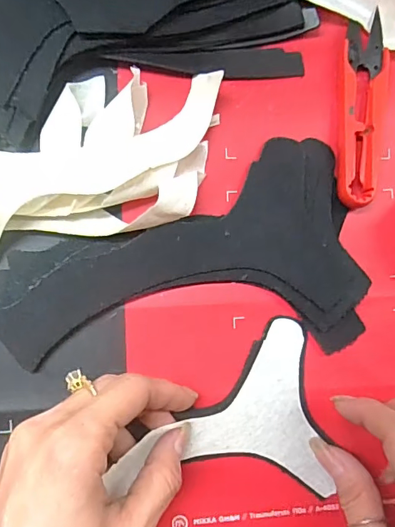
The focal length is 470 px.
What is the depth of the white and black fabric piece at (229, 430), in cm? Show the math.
Opposite edges: (102, 479), (333, 481)
Physical size ≈ 12.0 cm
Size in pixels = √((333 − 102)² + (481 − 479)²) = 231 px
Distance from the camera = focal length × physical size ÷ size in pixels = 470 × 12.0 ÷ 231 = 24.4 cm
